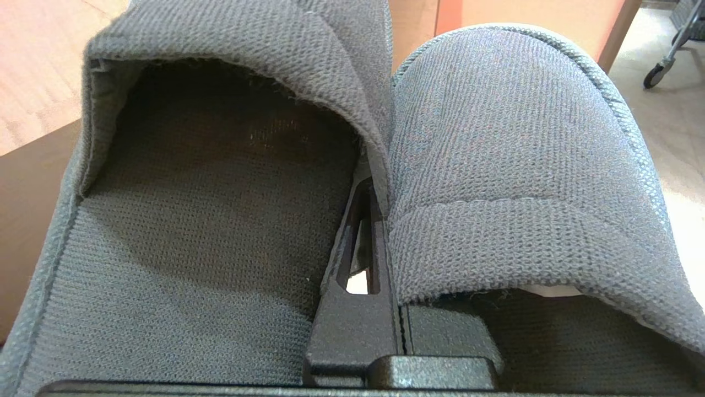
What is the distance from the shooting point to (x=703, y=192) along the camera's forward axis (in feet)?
3.510

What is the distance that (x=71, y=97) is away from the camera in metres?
0.606

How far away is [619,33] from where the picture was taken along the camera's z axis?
0.837 m

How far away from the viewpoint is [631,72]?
5.612 ft

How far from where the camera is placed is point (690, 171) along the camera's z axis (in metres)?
1.144

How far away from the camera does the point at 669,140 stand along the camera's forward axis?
127.2cm

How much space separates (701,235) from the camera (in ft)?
3.116
